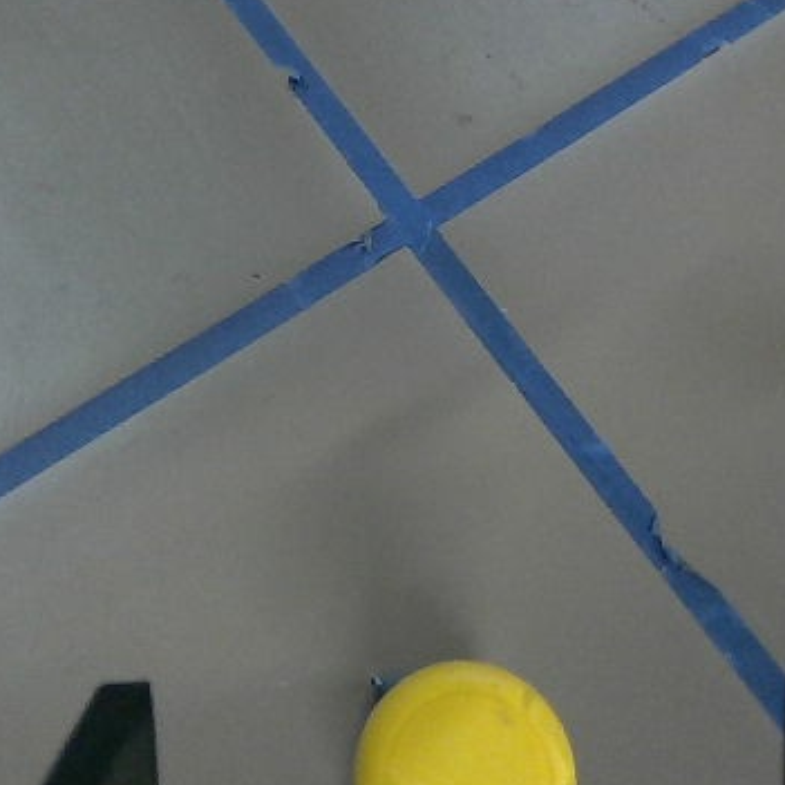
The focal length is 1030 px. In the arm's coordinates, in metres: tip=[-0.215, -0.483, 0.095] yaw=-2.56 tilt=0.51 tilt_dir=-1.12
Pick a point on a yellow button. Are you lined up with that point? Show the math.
Yellow button: at (495, 727)
Going straight down, the gripper lands at: (423, 726)
Error right in the image ≈ 0.015 m
Error up in the image ≈ 0.000 m
Image right, in the arm's axes = (cos(yaw), sin(yaw)) = (cos(-2.56), sin(-2.56)) = (-0.836, -0.549)
Image up, in the arm's axes = (-sin(yaw), cos(yaw)) = (0.549, -0.836)
Move = error right × image right + error up × image up = 0.015 × (-0.836, -0.549) + 0.000 × (0.549, -0.836) = (-0.013, -0.008) m
New position = tip + move = (-0.215, -0.483) + (-0.013, -0.008) = (-0.228, -0.491) m
Length of the move = √((-0.013)² + (-0.008)²) = 0.015 m
Lined up (within 0.02 m)? 0.015 < 0.02, so yes
